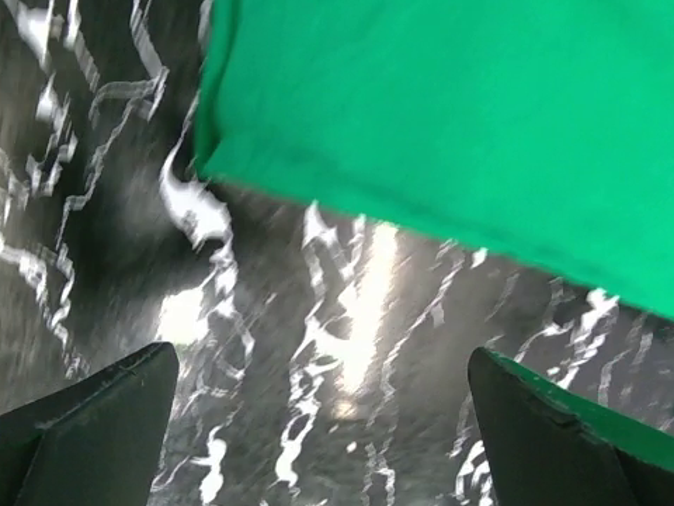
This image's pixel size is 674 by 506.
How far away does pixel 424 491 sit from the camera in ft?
0.897

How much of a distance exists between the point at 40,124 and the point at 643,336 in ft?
1.051

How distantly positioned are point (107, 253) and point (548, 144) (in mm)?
190

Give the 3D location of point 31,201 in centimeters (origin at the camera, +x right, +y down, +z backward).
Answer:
(-9.5, -1.6, -16.9)

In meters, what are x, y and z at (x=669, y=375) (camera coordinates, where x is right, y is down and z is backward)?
(0.208, 0.077, -0.338)

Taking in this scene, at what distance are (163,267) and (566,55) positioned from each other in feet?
0.622

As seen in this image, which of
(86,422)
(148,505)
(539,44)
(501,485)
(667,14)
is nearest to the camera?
(86,422)

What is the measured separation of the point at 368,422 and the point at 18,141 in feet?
0.581

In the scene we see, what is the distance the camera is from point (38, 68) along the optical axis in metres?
0.163

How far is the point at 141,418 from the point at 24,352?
86 millimetres

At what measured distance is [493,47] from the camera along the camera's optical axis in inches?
8.84

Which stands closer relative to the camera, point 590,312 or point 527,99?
point 527,99

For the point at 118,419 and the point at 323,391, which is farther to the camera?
the point at 323,391

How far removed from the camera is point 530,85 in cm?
23.7

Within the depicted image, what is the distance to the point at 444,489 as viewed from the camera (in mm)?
279

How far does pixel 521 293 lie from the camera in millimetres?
267

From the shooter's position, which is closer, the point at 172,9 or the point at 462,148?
the point at 172,9

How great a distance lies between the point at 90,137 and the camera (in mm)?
173

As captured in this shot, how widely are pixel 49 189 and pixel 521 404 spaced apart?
0.150 meters

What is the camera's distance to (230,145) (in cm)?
18.9

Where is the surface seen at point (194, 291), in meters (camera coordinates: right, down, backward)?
(-0.052, 0.014, -0.198)

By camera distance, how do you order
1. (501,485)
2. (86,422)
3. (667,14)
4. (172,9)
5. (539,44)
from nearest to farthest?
(86,422), (501,485), (172,9), (539,44), (667,14)

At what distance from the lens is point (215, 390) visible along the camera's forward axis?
0.211 meters
